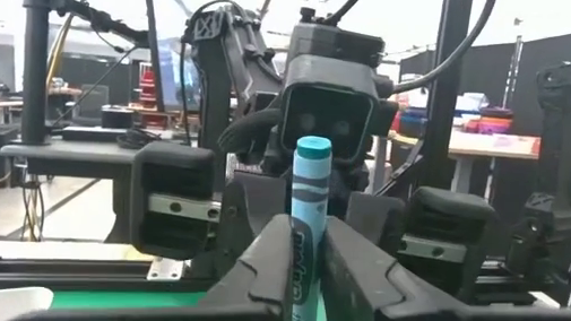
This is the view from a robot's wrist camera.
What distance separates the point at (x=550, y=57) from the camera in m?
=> 2.334 meters
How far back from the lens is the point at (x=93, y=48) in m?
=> 4.578 meters
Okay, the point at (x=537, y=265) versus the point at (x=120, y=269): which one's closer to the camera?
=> the point at (x=120, y=269)
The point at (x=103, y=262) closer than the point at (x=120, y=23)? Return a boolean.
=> true
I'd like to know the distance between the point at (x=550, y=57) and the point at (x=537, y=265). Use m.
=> 2.189 meters
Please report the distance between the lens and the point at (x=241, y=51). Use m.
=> 0.400 meters
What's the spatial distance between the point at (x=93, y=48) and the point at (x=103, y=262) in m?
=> 4.804 meters
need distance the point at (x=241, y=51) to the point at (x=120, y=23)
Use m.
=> 0.810 meters
